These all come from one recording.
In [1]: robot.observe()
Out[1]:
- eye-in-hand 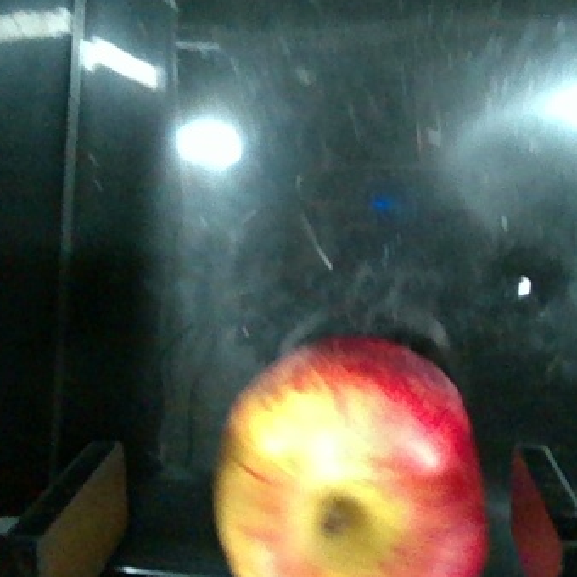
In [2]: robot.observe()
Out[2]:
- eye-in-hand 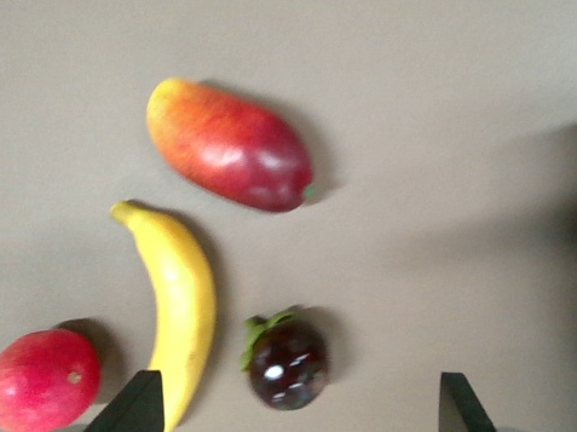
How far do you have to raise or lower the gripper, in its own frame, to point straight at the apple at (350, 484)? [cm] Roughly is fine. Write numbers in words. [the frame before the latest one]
Up one centimetre.
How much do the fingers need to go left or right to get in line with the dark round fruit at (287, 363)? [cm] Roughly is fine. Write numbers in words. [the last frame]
Left two centimetres.
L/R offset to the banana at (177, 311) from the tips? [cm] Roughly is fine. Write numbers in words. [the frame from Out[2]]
Left ten centimetres.
